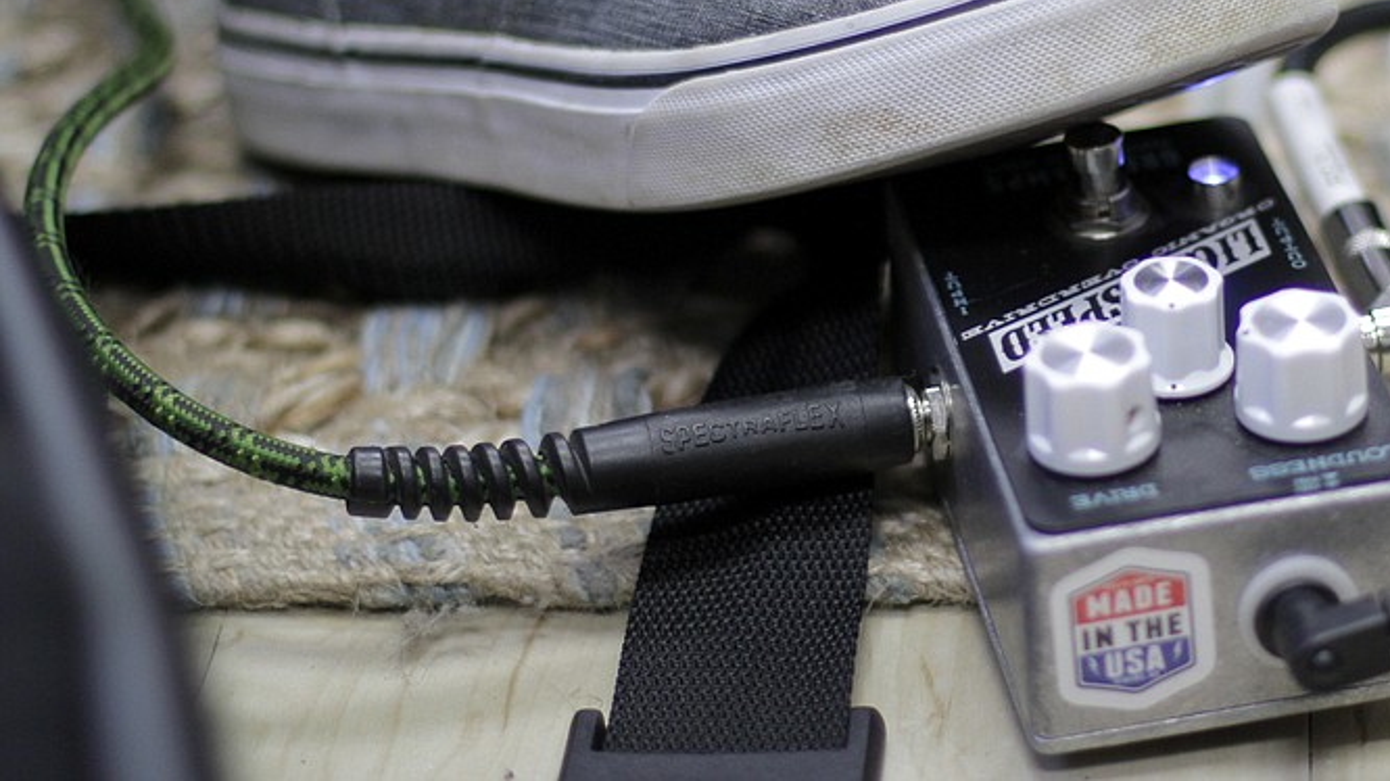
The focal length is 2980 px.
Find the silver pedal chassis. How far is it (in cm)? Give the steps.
Position in the image: (1165, 521)
Endpoints: (1027, 151), (1240, 721)
Apparent size = √((1240 − 1027)² + (721 − 151)²) = 608 px
True size ≈ 11.5 cm
Distance = focal length × true size ÷ apparent size = 2980 × 11.5 ÷ 608 = 56.4 cm
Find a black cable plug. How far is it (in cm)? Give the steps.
Position in the image: (658, 454)
Endpoints: (349, 495), (942, 420)
Apparent size = √((942 − 349)² + (495 − 420)²) = 598 px
True size ≈ 12.1 cm
Distance = focal length × true size ÷ apparent size = 2980 × 12.1 ÷ 598 = 60.3 cm
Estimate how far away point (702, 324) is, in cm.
69.3
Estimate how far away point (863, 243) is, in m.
0.680
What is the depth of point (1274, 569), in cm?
55.5
